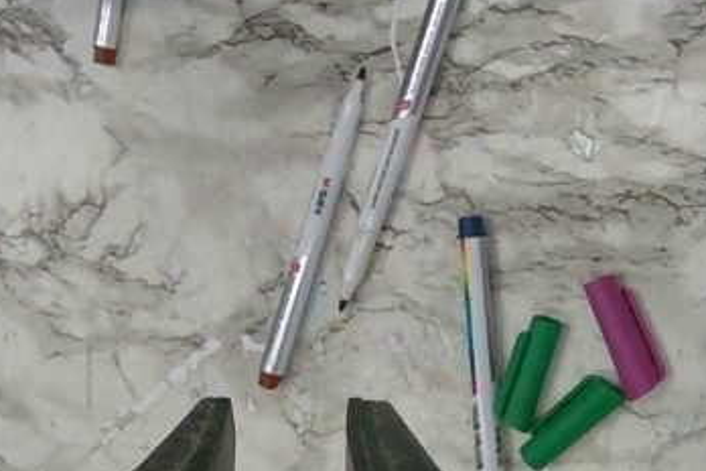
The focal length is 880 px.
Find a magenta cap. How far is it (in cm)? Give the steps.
Pixel: (640, 366)
Edges: (603, 276), (649, 391)
Span in the image = sqrt((649 - 603)^2 + (391 - 276)^2) = 124 px
True span: about 4.0 cm
Distance = focal length * true span / span in the image = 880 * 4.0 / 124 = 28.4 cm
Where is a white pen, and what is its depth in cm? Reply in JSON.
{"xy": [108, 47], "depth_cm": 39.7}
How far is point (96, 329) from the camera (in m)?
0.420
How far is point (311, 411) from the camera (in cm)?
36.4
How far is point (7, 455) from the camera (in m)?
0.461
